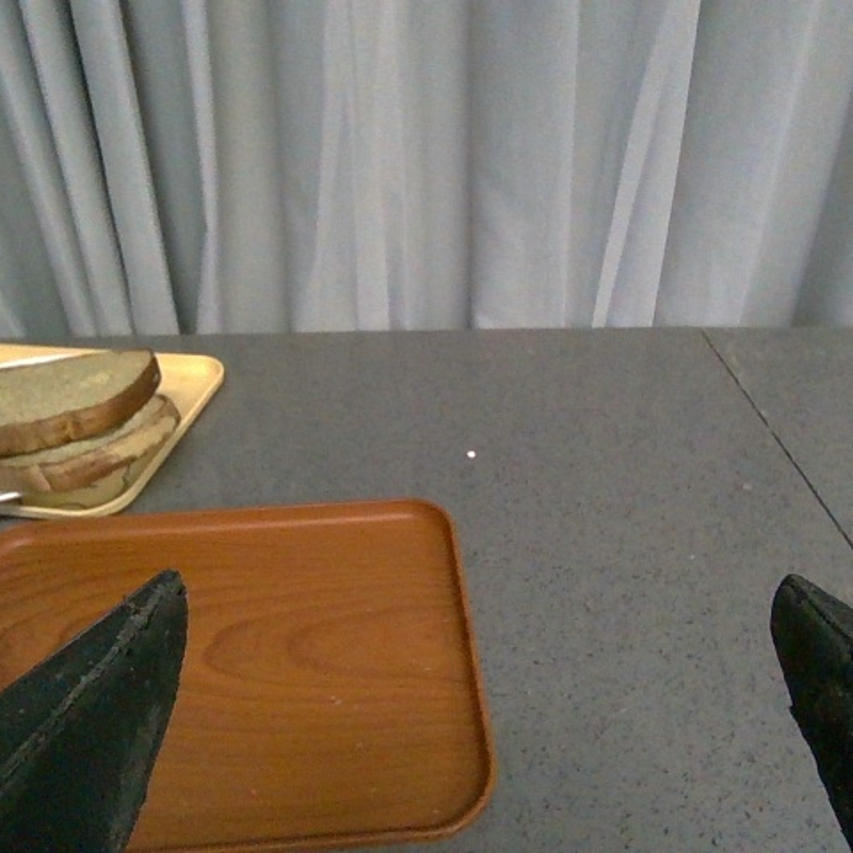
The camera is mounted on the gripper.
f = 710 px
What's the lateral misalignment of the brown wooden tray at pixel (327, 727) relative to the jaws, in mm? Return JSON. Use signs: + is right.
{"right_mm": -54}

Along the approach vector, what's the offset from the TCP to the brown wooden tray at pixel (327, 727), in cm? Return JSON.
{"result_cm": 15.1}

